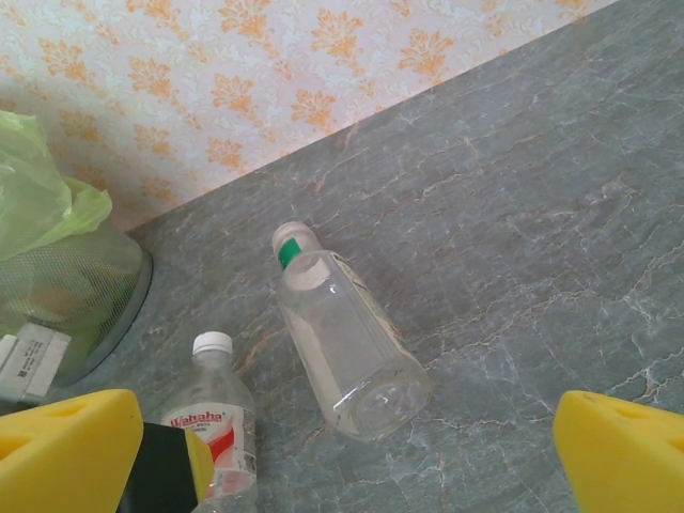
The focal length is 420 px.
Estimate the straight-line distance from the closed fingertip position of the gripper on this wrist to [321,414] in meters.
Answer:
0.23

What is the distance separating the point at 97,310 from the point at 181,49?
12.21 inches

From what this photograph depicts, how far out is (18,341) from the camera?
8.59 inches

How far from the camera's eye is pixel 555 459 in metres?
0.22

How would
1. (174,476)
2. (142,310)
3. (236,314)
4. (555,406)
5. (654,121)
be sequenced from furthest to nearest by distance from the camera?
(142,310) → (236,314) → (654,121) → (555,406) → (174,476)

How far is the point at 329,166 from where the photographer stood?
47.9cm

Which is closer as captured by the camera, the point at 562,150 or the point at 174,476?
the point at 174,476

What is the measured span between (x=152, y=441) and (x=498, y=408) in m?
0.19

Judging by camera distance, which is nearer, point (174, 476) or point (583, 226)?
point (174, 476)

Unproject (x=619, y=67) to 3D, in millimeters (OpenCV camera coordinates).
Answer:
(224, -152, 339)

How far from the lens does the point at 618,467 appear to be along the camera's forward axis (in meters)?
0.07

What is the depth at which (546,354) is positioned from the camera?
0.821 feet

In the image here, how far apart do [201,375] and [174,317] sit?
0.18 m

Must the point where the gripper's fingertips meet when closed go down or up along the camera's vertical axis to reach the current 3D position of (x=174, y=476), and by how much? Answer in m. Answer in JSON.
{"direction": "down", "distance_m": 0.070}

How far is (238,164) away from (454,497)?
1.558 ft

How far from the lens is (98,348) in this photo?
494 mm

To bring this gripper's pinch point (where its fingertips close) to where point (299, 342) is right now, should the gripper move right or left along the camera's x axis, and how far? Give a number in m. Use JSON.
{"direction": "left", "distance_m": 0.031}

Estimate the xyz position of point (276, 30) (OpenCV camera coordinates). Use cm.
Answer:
(-7.2, -22.9, 42.7)

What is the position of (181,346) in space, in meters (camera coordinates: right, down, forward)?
(-0.174, 0.099, 0.439)

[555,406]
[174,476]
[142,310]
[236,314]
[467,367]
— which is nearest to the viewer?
[174,476]

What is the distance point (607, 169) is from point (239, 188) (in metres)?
0.42

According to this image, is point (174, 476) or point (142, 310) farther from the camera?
point (142, 310)

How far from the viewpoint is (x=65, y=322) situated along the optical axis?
0.46 meters

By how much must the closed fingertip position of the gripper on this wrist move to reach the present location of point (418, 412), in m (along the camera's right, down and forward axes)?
(0.044, 0.063, 0.164)

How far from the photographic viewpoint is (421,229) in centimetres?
35.6

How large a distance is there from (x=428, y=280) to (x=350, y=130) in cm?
24.8

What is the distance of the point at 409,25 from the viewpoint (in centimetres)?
41.5
